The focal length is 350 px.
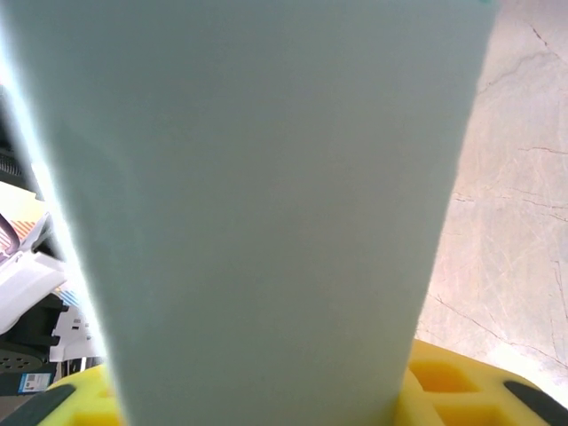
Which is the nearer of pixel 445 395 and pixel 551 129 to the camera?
pixel 445 395

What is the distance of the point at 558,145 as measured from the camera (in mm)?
200

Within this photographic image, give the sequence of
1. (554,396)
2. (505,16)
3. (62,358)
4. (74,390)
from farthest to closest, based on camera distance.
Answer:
1. (62,358)
2. (505,16)
3. (554,396)
4. (74,390)

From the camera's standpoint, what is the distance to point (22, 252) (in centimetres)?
33.0

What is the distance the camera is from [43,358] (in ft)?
1.476

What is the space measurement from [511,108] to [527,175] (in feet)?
0.159

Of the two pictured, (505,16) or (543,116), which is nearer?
(543,116)

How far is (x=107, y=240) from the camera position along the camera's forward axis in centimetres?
4.7

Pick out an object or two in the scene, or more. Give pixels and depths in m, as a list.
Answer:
- paper box [266, 195]: 0.049 m

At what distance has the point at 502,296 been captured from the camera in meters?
0.223

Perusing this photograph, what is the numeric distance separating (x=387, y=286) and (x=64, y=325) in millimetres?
536

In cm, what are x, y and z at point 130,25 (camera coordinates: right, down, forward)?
(-1.8, -2.2, 4.1)

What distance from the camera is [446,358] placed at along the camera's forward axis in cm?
7.0

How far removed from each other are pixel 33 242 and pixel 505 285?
1.279ft

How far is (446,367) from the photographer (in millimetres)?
69

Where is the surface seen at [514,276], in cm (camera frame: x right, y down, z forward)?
(14.7, 3.9, 21.7)

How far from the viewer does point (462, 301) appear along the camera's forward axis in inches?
9.92
